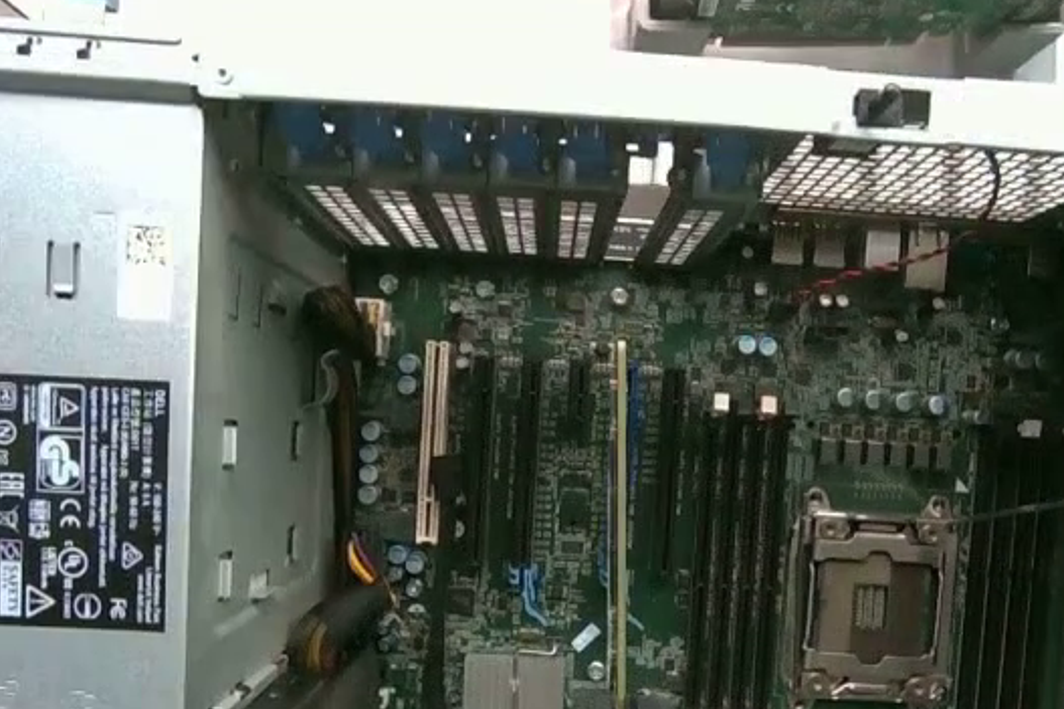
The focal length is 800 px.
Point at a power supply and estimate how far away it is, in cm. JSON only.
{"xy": [73, 497], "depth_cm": 20.1}
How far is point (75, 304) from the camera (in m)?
0.198
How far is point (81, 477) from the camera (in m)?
0.200
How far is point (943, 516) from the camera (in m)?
0.354
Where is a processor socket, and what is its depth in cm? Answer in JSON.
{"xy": [873, 606], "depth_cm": 35.4}
